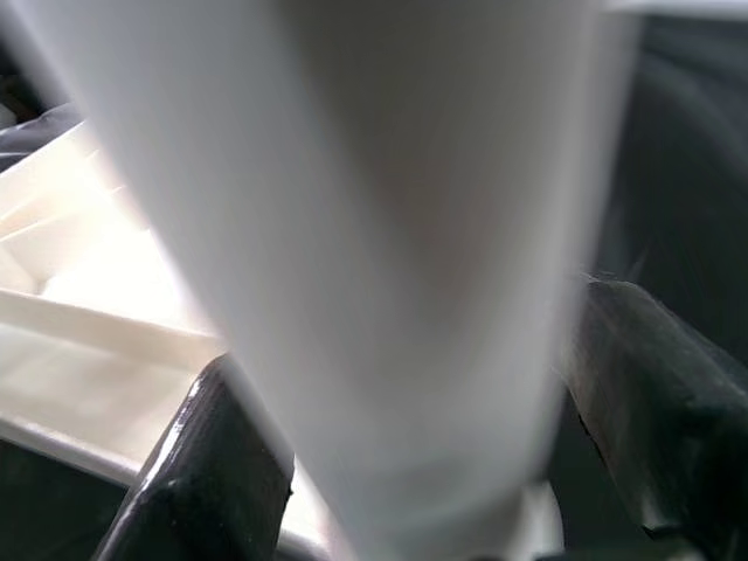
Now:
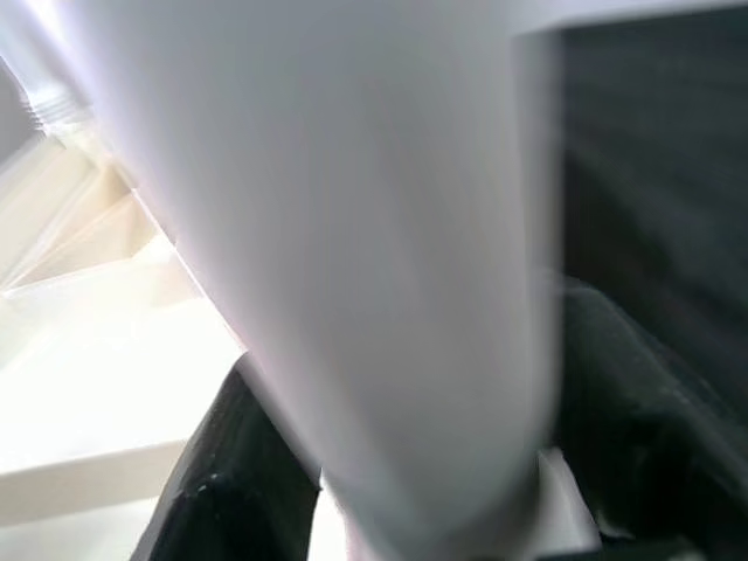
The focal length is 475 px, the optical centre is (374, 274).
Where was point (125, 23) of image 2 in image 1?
out of view
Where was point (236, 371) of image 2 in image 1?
on the gripper
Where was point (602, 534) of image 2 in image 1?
on the gripper
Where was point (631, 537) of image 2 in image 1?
on the gripper
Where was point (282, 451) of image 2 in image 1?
on the gripper
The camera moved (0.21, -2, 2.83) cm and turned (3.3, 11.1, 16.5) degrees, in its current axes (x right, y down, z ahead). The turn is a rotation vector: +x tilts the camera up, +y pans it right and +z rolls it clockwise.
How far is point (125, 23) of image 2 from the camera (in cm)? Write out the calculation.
In image 1: out of view, so can't triangulate
Depth: about 5.4 cm
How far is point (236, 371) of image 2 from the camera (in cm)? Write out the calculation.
In image 1: it moves with the camera, so can't triangulate
Depth: about 7.4 cm
